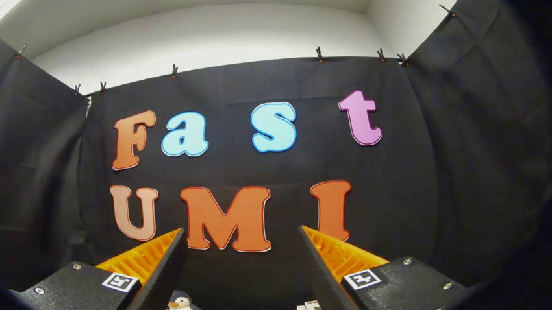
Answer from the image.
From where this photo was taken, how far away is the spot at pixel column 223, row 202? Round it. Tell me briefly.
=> The spot at pixel column 223, row 202 sits about 30 in away.
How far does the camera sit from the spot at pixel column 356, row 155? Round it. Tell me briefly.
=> Roughly 30 in.
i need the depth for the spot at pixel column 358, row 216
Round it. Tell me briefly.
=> The camera is 29 in from the spot at pixel column 358, row 216.
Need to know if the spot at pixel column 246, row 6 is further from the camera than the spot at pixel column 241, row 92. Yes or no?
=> Yes.
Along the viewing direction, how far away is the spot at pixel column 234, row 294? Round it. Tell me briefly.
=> It's 27 in away.
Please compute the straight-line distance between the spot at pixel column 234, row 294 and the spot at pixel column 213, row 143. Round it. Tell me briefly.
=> I'd say 29 in.
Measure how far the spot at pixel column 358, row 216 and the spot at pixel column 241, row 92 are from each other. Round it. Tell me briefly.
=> About 29 in, straight-line.
